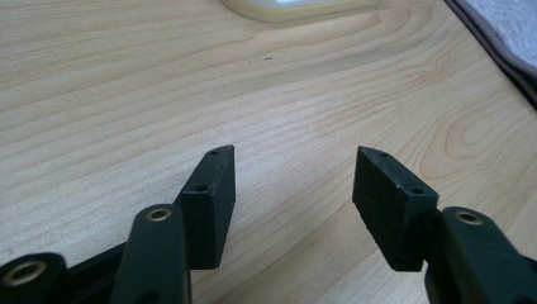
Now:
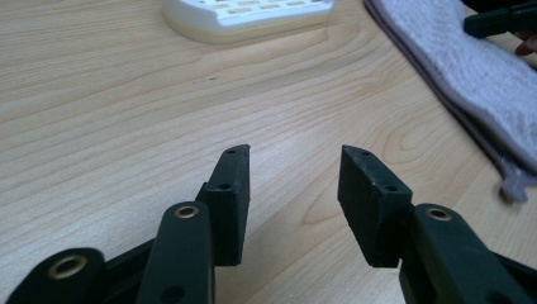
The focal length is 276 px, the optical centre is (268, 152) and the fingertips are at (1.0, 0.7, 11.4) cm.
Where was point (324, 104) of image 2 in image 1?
[382, 92]
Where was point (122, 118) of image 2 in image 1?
[180, 95]
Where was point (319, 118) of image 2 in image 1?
[378, 106]
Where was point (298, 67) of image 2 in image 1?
[352, 51]
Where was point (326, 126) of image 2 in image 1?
[385, 114]
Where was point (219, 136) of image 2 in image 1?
[280, 119]
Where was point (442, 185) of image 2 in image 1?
[509, 184]
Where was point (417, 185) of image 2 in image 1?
[483, 183]
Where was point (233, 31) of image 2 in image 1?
[286, 8]
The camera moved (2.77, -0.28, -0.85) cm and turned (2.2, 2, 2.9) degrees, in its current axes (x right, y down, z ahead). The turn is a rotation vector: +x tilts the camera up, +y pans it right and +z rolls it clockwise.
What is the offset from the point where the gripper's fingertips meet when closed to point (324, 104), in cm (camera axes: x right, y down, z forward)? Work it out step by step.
Match in image 1: (382, 92)
Lens distortion: small
Corrected for the turn = (382, 92) rotated by (-2.2, -2, -2.9) degrees = (367, 98)
Shift in x = 367 − 324 = 43 px
Pixels from centre = 367 − 268 = 99 px
Depth = (focal length × move right − pixels from centre × move ahead) ÷ shift = (276 × 2.77 − 99 × (-0.85)) ÷ 43 = (764.52 − (-84.15)) ÷ 43 = 848.67 ÷ 43 = 19.7 cm
Right of the camera = (x − centre x) × depth ÷ focal length = (324 − 268) × 19.7 ÷ 276 = 4.0 cm
Down from the camera = (y − centre y) × depth ÷ focal length = (104 − 152) × 19.7 ÷ 276 = -3.4 cm
From the fingertips = (right, down, depth) − fingertips = (4.0, -3.4, 19.7) − (1.0, 0.7, 11.4) = (3.0, -4.1, 8.3) cm
Would the fingertips close on that exact spot? no
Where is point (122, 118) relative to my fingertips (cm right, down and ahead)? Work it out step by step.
Match in image 1: (180, 95)
Lens distortion: small
Corrected for the turn = (180, 95) rotated by (-2.2, -2, -2.9) degrees = (167, 110)
Shift in x = 167 − 122 = 45 px
Pixels from centre = 167 − 268 = -101 px
Depth = (focal length × move right − pixels from centre × move ahead) ÷ shift = (276 × 2.77 − (-101) × (-0.85)) ÷ 45 = (764.52 − 85.85) ÷ 45 = 678.67 ÷ 45 = 15.1 cm
Right of the camera = (x − centre x) × depth ÷ focal length = (122 − 268) × 15.1 ÷ 276 = -8.0 cm
Down from the camera = (y − centre y) × depth ÷ focal length = (118 − 152) × 15.1 ÷ 276 = -1.9 cm
From the fingertips = (right, down, depth) − fingertips = (-8.0, -1.9, 15.1) − (1.0, 0.7, 11.4) = (-9.0, -2.6, 3.7) cm
Would the fingertips close on that exact spot? no
